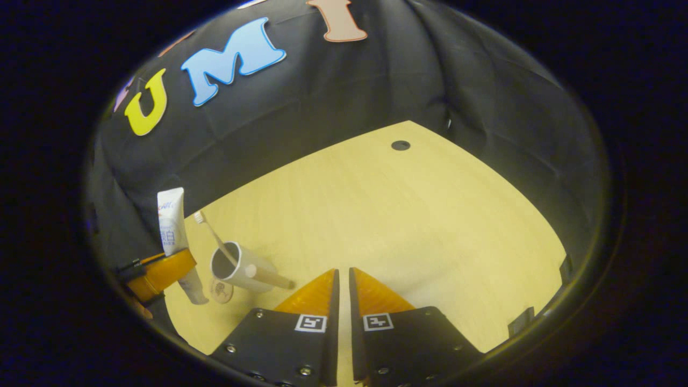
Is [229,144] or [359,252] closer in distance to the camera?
[359,252]

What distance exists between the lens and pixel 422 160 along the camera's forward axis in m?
0.41

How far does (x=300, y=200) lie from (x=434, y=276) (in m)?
0.35

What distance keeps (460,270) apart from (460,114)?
1.924ft

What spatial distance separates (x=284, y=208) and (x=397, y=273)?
312mm

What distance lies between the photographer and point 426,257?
0.25 m

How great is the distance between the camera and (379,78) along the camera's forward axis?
1.519ft

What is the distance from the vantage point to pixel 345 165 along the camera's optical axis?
47.6 cm

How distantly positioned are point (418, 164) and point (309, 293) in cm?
40.4

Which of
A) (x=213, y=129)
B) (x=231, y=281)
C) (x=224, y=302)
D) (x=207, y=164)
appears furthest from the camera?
(x=207, y=164)

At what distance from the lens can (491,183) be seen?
0.30 m

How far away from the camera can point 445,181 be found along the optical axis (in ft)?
1.12

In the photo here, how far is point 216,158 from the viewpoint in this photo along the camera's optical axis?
1.570 feet

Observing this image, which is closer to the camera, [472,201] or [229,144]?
[472,201]

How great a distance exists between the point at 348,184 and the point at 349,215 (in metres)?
0.10

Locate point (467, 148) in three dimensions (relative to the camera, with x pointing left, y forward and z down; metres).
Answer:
(-0.463, 0.509, -0.211)

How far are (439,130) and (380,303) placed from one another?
76.4 cm

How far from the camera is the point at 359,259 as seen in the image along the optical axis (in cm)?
28.2

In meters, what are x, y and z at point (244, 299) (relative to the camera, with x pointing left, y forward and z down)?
(0.212, 0.256, 0.242)

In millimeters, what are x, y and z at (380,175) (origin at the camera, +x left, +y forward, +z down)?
(-85, 410, -61)

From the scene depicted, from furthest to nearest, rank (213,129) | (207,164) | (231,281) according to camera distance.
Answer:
(207,164), (213,129), (231,281)

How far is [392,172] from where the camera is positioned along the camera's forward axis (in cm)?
40.4

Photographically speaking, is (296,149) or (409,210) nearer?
(409,210)
